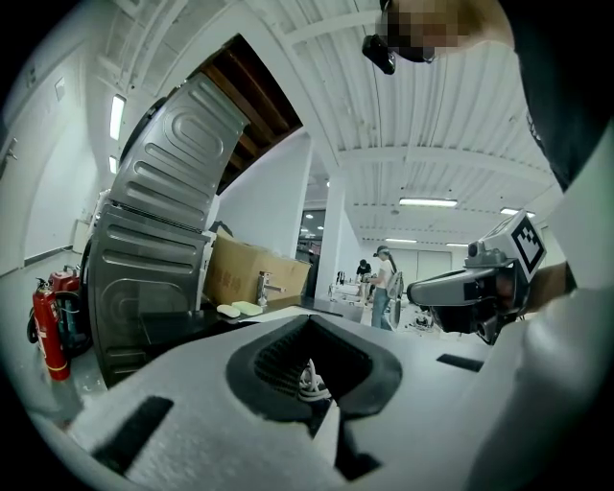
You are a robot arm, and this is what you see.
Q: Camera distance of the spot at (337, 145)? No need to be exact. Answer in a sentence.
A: The spot at (337, 145) has a depth from the camera of 2.0 m.
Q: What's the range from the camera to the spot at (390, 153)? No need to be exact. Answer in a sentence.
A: From where the picture was taken, the spot at (390, 153) is about 1.7 m away.
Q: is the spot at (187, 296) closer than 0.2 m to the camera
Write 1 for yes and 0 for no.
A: 0
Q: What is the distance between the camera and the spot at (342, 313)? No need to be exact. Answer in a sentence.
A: The camera sees the spot at (342, 313) at a depth of 0.8 m.
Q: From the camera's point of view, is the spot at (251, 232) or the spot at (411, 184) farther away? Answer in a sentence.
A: In terms of distance to the camera, between the spot at (411, 184) and the spot at (251, 232) the larger belongs to the spot at (411, 184).
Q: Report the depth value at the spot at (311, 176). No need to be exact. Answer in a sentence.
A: The range from the camera to the spot at (311, 176) is 3.2 m.
